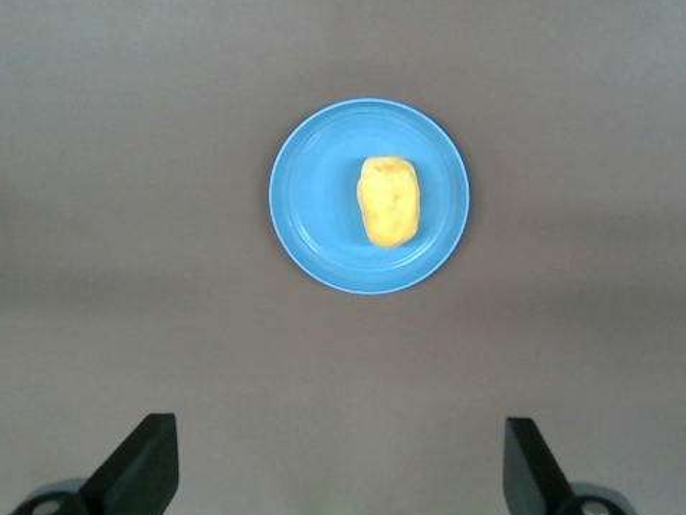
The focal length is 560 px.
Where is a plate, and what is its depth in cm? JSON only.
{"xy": [317, 220], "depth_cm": 57.6}
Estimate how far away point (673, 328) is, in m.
0.60
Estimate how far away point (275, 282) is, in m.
0.60
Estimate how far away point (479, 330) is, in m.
0.61
